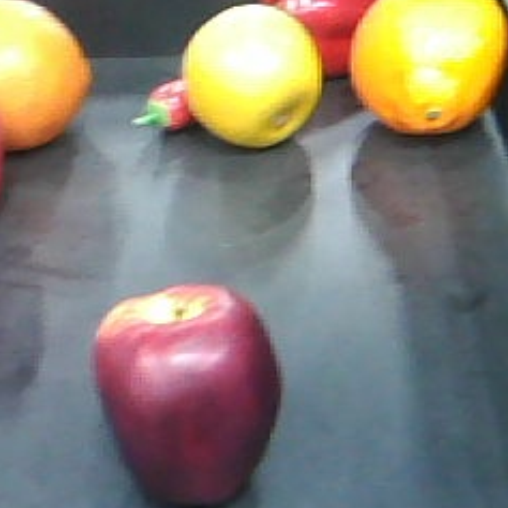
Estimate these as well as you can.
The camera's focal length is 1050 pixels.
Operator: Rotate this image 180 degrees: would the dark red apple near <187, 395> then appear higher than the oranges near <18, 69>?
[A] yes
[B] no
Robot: [A]
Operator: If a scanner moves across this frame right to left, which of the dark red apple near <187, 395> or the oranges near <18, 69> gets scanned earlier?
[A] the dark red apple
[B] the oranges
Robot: [A]
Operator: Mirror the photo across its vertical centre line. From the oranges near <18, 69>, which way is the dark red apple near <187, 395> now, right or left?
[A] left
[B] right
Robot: [A]
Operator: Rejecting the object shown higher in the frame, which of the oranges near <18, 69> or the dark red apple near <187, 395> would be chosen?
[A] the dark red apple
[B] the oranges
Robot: [A]
